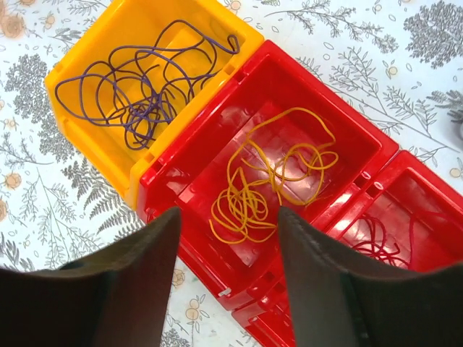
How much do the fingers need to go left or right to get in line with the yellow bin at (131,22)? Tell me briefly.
Should be 8.5 cm to the left.

